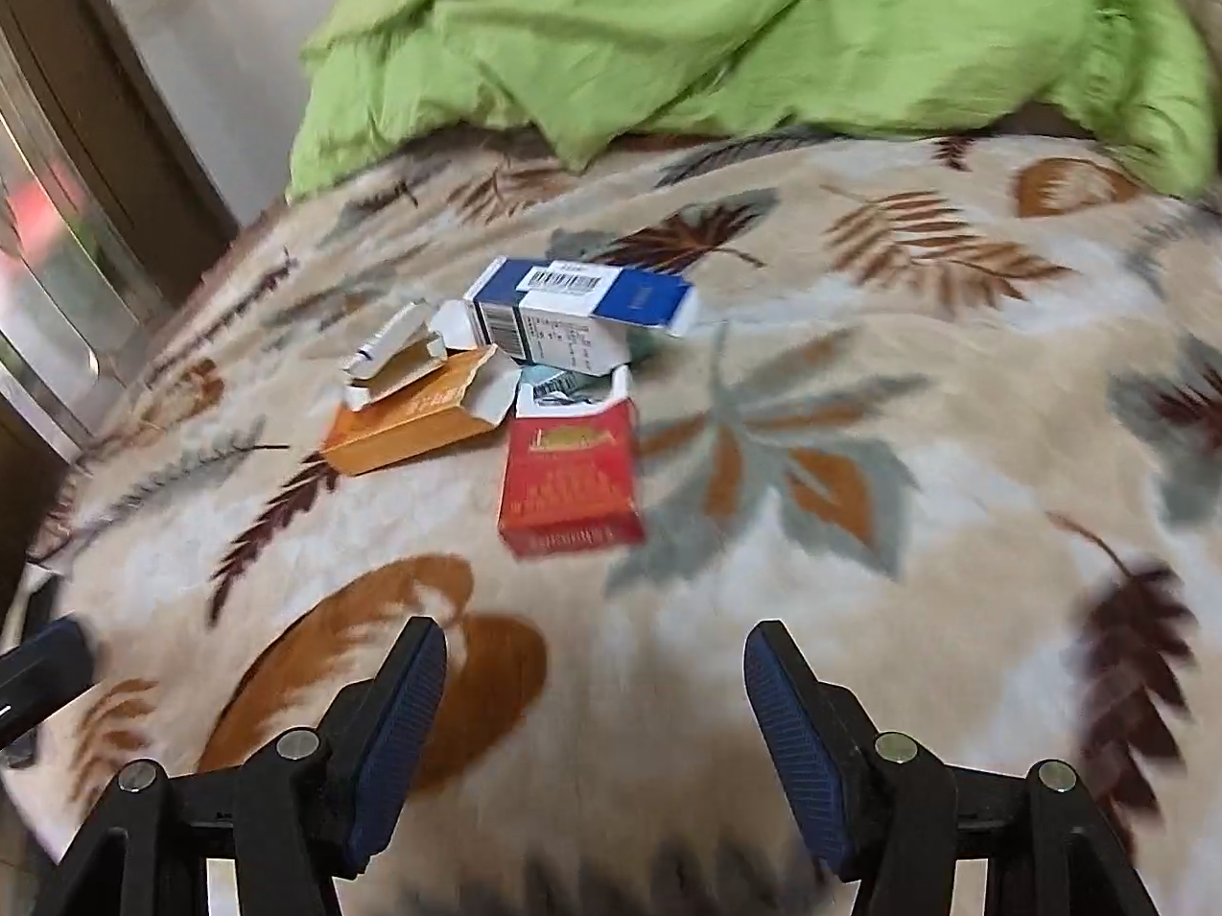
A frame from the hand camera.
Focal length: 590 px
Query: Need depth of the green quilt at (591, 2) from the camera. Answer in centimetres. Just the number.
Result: 38.4
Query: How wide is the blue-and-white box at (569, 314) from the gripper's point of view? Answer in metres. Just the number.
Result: 0.051
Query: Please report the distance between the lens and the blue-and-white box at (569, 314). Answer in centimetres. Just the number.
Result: 25.4
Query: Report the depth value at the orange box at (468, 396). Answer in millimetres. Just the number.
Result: 256
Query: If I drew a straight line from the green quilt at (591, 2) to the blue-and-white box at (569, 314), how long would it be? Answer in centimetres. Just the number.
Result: 35.5
